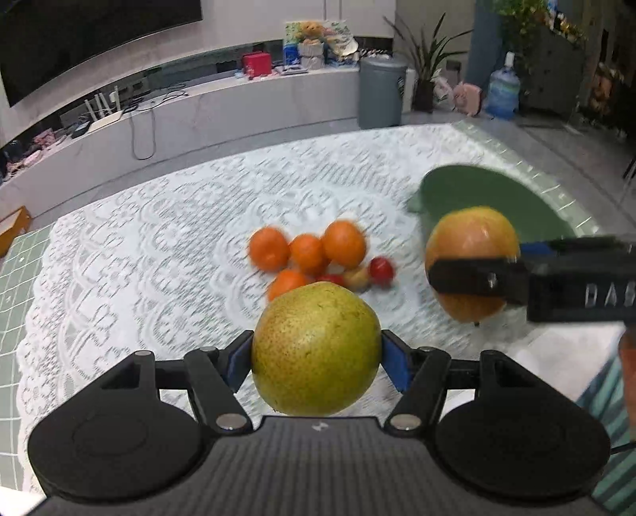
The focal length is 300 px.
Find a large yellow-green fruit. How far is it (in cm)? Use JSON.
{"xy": [317, 348], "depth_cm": 11.7}
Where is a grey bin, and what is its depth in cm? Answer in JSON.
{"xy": [382, 77], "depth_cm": 123.8}
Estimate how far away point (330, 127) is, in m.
1.51
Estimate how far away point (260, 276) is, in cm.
31.7
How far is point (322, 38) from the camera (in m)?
1.32
